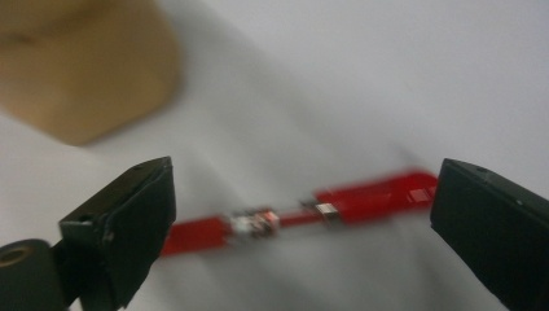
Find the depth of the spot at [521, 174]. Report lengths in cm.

12.2 cm.

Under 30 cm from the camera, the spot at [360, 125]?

Yes.

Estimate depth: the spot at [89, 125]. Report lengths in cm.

10.8 cm.

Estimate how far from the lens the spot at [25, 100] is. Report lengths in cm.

8.9 cm.

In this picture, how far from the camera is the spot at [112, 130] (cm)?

11.8 cm.

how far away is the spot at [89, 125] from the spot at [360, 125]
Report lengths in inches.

4.5 in.

